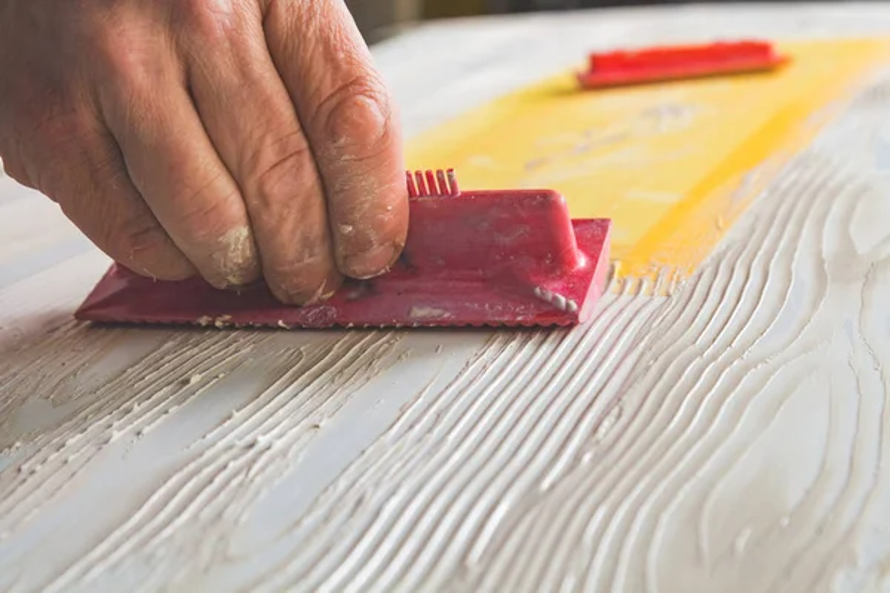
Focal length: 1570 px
What is the length of the red plastic tool located at (x=423, y=282) at its widest or tallest, whichever is longer (inches)? Leave out the unit. 4.9
Work out how far the red plastic tool located at (x=423, y=282) is from the camera's viewpoint. In inches, please. Leave out the unit. 14.5
